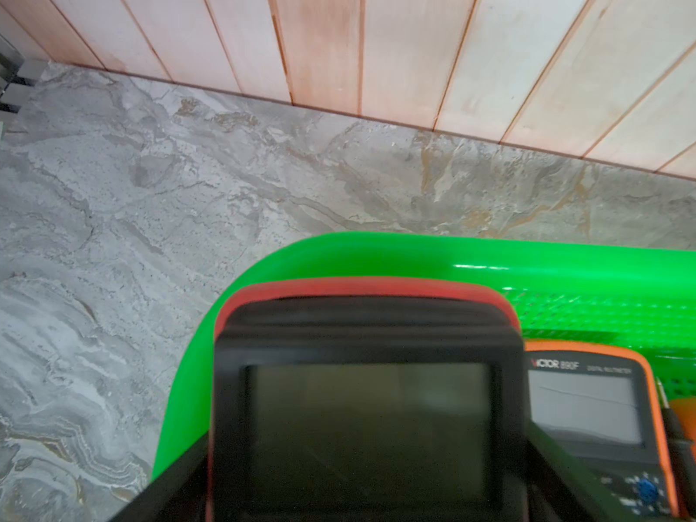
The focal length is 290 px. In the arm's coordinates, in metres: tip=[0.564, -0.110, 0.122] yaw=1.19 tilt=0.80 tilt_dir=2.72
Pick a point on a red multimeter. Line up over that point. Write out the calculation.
Red multimeter: at (365, 317)
Going straight down, the gripper lands at: (362, 402)
Offset right in the image ≈ -0.004 m
Offset up in the image ≈ 0.029 m
Image right, in the arm's axes = (cos(yaw), sin(yaw)) = (cos(1.19), sin(1.19)) = (0.372, 0.928)
Image up, in the arm's axes = (-sin(yaw), cos(yaw)) = (-0.928, 0.372)
Move = offset right × image right + offset up × image up = -0.004 × (0.372, 0.928) + 0.029 × (-0.928, 0.372) = (-0.028, 0.007) m
Target = tip + move = (0.564, -0.110) + (-0.028, 0.007) = (0.536, -0.103) m
Length of the move = √((-0.028)² + 0.007²) = 0.029 m
Lined up before moving (within 0.02 m)? 0.029 ≥ 0.02, so no
